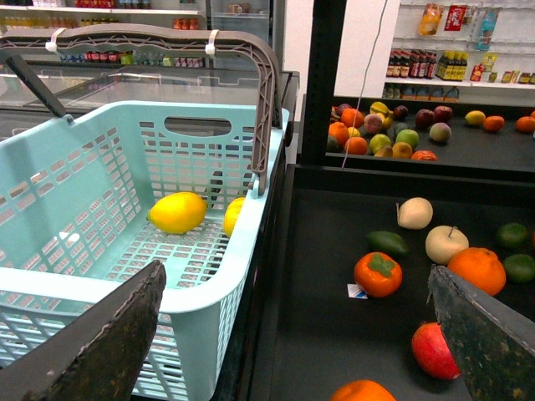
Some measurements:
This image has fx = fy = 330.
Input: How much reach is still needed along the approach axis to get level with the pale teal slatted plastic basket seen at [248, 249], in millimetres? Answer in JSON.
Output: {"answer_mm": 98}
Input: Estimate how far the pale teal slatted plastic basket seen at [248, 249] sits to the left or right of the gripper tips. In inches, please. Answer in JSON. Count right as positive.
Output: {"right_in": -0.8}
